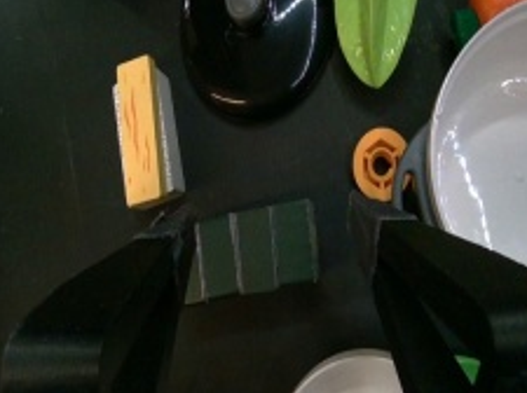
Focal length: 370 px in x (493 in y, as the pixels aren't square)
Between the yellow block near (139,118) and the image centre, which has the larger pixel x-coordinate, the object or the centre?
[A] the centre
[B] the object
A
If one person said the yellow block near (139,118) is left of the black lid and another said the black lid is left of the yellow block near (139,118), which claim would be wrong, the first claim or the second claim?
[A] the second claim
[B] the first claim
A
